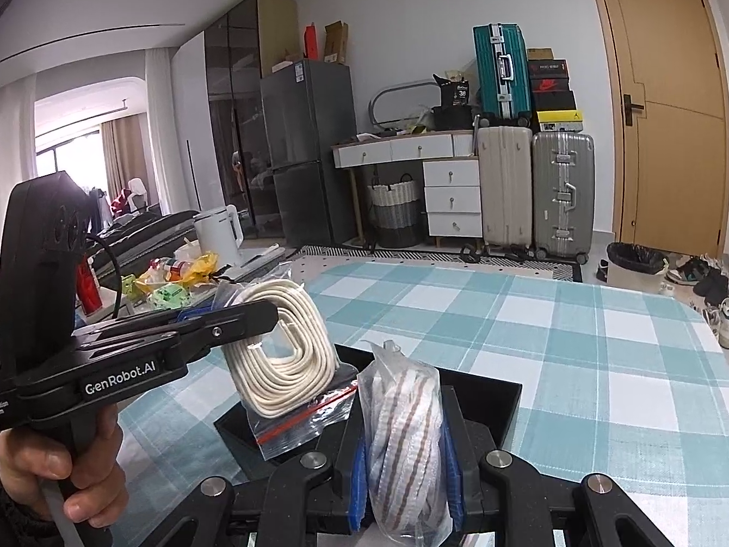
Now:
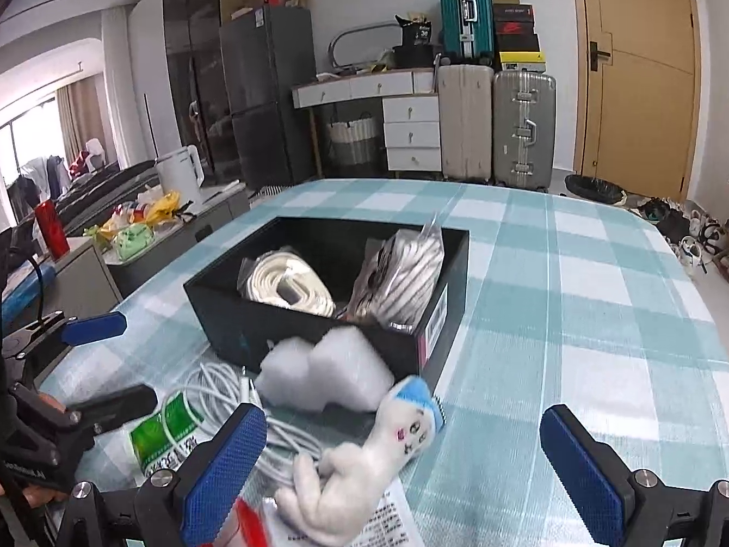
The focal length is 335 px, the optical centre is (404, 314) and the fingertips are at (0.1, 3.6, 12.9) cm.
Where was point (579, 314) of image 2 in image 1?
[626, 448]
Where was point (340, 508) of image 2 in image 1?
out of view
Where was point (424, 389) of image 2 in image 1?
out of view
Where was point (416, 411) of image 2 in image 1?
out of view
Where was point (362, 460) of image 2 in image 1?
out of view
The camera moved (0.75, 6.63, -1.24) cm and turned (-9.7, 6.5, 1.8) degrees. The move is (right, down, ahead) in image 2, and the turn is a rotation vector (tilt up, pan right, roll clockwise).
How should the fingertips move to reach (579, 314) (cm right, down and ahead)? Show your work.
In image 1: (626, 448)
Lens distortion: too large to triangulate
Depth ≈ 26.2 cm
Right of the camera ≈ 15.2 cm
Down from the camera ≈ -0.1 cm
Offset = (right, down, depth) - fingertips = (15.2, -0.1, 26.2) - (0.1, 3.6, 12.9) = (15.1, -3.7, 13.3) cm
Is that point where the fingertips would close? no
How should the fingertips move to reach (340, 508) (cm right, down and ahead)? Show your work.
In image 1: out of view, so can't triangulate
Depth ≈ 12.2 cm
Right of the camera ≈ -2.7 cm
Down from the camera ≈ 8.1 cm
Offset = (right, down, depth) - fingertips = (-2.7, 8.1, 12.2) - (0.1, 3.6, 12.9) = (-2.8, 4.5, -0.7) cm
Is that point where the fingertips would close? no
